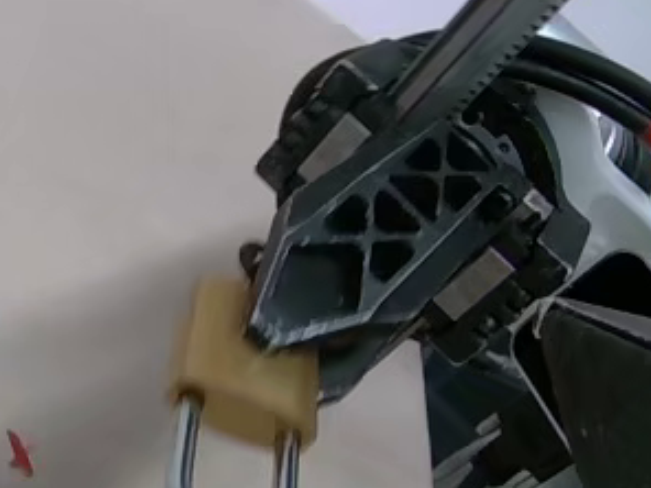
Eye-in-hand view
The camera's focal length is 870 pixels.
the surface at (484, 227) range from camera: 0.175 m
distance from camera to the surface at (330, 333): 0.141 m
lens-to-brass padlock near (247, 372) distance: 0.128 m
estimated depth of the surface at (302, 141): 0.175 m
